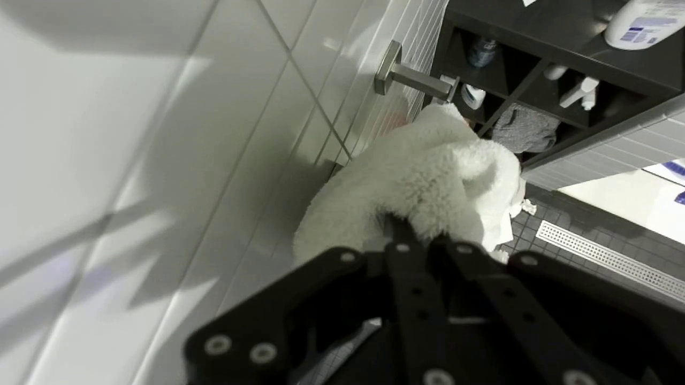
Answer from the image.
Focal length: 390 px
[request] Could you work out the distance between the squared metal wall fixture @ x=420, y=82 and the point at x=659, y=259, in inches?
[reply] The distance from the squared metal wall fixture @ x=420, y=82 to the point at x=659, y=259 is 58.3 inches.
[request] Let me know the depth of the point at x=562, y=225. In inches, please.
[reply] Looking through the camera, the point at x=562, y=225 is about 58.7 inches away.
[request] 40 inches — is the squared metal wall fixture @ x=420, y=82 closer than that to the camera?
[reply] Yes
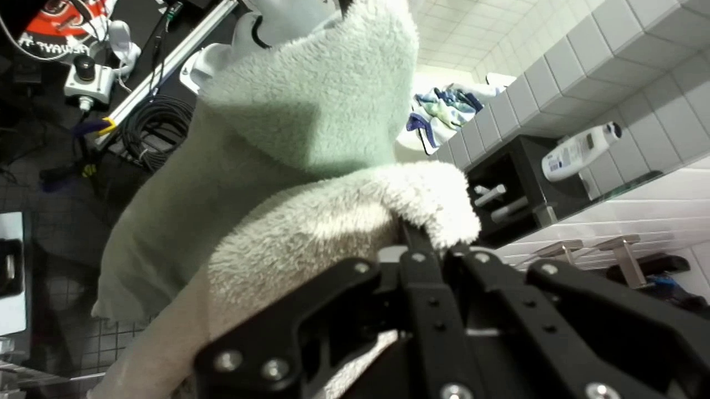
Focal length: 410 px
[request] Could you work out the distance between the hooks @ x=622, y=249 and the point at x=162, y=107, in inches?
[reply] The distance from the hooks @ x=622, y=249 to the point at x=162, y=107 is 38.0 inches.
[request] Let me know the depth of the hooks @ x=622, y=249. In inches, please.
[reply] Looking through the camera, the hooks @ x=622, y=249 is about 27.7 inches away.
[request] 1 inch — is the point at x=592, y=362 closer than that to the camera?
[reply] No
